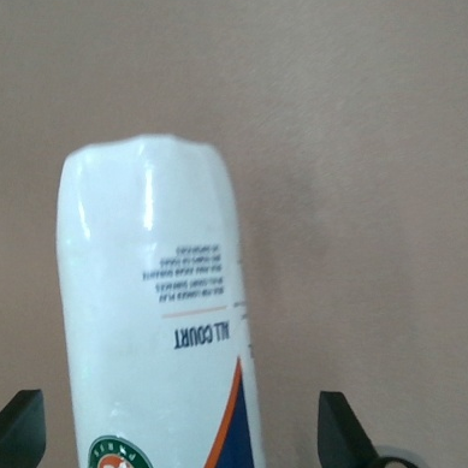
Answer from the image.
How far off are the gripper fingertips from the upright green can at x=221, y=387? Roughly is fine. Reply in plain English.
I can't answer that: there isn't an upright green can in the photo.

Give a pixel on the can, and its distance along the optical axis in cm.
x=153, y=310, 16 cm

